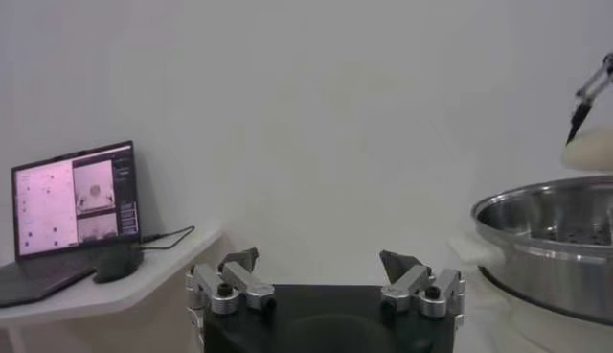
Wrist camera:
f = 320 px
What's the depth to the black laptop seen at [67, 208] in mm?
Approximately 796mm

